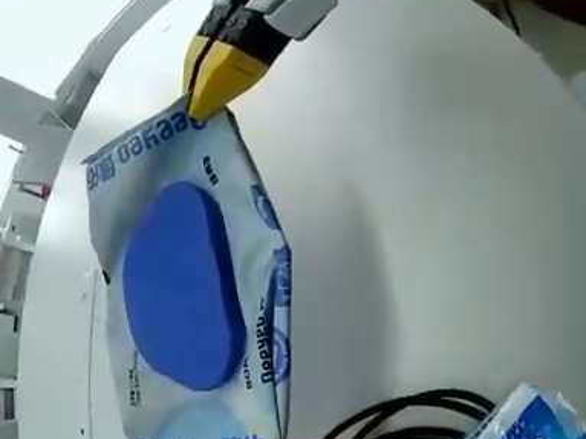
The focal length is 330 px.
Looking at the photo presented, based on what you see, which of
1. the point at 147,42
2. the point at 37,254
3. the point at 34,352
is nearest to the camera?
the point at 34,352

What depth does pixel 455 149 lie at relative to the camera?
0.636 feet

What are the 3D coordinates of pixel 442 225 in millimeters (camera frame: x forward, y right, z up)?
(178, 88, 0)

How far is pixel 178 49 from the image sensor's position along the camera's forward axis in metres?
0.639

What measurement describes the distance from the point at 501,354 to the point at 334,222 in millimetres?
134

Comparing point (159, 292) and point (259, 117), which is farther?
point (259, 117)

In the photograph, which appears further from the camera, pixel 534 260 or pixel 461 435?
pixel 534 260

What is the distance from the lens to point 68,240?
567 mm

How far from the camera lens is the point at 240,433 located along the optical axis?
0.396 ft

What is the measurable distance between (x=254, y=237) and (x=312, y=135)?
0.461ft

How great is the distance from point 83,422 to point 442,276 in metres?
0.463

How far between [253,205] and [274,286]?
44 mm

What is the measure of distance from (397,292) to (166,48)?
83.8 cm

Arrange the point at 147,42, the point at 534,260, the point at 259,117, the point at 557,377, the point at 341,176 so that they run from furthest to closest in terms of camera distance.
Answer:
the point at 147,42
the point at 259,117
the point at 341,176
the point at 534,260
the point at 557,377

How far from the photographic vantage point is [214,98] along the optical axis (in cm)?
16.7

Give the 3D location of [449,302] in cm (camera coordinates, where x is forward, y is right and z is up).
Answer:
(15.7, 8.5, -4.1)

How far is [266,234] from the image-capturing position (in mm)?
154

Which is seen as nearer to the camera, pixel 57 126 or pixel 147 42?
pixel 147 42

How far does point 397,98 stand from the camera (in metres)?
0.238

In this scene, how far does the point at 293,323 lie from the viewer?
203 millimetres

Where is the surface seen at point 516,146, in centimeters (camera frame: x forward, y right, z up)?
(17.1, 14.2, 5.7)

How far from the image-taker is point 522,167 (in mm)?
164

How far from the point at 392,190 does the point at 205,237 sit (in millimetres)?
121
